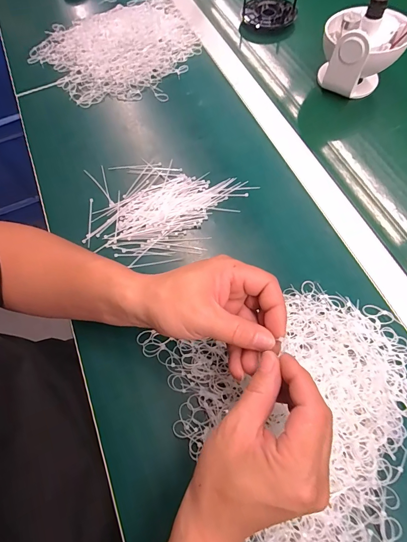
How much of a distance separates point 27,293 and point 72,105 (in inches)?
14.81

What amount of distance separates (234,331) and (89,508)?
212mm

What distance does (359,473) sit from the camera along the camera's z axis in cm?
28.4

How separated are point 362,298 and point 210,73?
43.9 cm

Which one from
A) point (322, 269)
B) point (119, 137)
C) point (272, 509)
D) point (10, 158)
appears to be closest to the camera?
point (272, 509)

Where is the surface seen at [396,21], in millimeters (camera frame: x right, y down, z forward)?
(277, -361, 466)

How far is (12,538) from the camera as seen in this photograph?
8.86 inches

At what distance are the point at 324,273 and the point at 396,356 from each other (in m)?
0.11

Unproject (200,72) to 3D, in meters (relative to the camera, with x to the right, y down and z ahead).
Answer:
(-0.006, -0.345, 0.539)

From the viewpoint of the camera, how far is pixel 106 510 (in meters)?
0.28

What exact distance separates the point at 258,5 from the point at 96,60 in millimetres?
324

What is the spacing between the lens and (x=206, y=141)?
1.567 feet

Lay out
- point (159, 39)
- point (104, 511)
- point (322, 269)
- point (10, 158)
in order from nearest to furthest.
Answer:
point (104, 511) < point (322, 269) < point (159, 39) < point (10, 158)

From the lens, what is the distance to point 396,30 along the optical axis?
0.47 meters

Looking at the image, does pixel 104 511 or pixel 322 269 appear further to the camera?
pixel 322 269

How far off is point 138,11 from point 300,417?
736 mm

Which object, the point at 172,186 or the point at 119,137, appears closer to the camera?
the point at 172,186

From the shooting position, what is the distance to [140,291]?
0.27m

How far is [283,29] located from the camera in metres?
0.58

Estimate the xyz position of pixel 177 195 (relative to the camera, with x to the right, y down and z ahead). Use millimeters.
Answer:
(-37, -103, 427)

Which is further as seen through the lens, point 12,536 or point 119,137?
point 119,137

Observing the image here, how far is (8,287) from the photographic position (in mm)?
300

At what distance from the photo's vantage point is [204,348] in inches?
13.53
